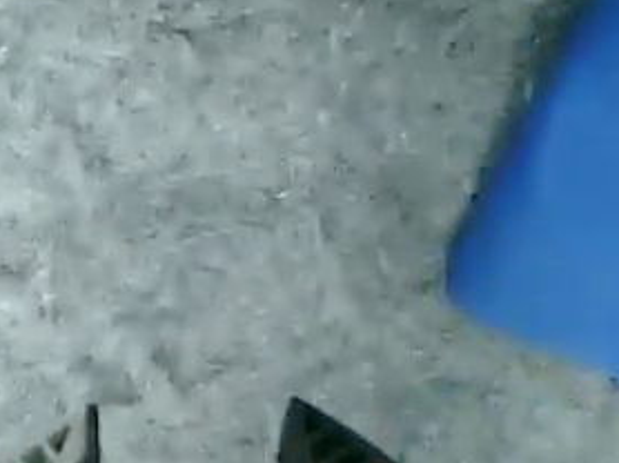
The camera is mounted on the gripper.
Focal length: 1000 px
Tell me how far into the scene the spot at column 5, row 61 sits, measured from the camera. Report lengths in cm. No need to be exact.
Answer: around 20 cm
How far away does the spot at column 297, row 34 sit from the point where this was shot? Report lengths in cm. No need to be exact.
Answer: around 20 cm
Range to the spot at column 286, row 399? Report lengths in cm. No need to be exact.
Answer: around 22 cm
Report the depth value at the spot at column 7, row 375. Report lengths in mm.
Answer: around 213 mm
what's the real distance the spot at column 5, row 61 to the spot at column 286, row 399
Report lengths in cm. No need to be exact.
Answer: around 9 cm
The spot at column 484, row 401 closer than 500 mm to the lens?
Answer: yes
